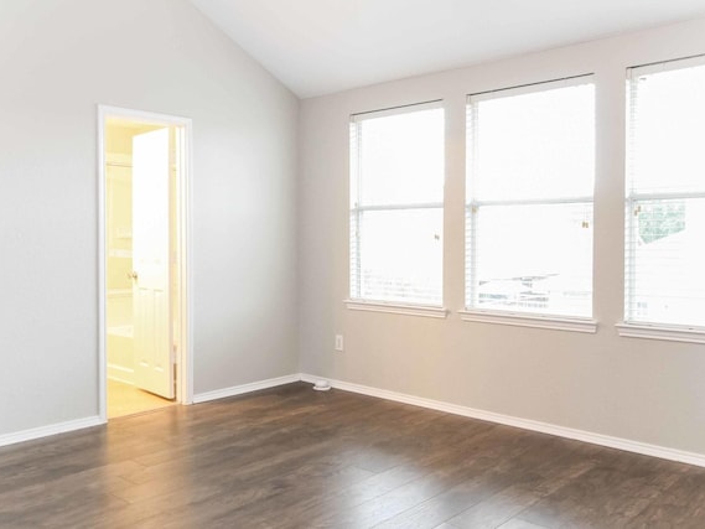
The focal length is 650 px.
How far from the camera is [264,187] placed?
5.19 metres

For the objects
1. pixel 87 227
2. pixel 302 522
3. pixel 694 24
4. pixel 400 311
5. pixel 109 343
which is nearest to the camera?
pixel 302 522

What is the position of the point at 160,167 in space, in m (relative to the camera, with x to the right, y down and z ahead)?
(-1.44, -0.73, 4.86)

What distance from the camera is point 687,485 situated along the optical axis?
3213mm

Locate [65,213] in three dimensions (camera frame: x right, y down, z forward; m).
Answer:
(-1.76, -0.31, 3.96)

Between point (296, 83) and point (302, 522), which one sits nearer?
point (302, 522)

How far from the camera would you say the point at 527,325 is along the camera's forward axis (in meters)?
4.12

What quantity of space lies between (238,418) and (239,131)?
214 centimetres

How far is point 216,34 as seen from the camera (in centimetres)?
476

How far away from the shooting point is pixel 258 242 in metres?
5.16

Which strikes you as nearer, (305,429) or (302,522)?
(302,522)

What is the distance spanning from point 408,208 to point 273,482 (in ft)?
7.62

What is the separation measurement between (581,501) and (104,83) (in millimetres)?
3636

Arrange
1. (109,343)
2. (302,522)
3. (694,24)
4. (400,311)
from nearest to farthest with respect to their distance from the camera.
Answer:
(302,522)
(694,24)
(400,311)
(109,343)

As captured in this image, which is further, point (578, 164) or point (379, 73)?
point (379, 73)

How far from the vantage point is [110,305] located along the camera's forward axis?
6062 millimetres

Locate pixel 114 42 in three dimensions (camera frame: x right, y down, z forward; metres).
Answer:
(-1.53, -1.43, 4.16)

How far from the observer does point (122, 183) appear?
20.3ft

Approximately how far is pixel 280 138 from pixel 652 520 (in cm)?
377

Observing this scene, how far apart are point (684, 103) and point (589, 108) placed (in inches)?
20.4

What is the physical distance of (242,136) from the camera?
5.00 meters

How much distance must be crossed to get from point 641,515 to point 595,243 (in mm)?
1572

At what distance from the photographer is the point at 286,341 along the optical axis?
541cm
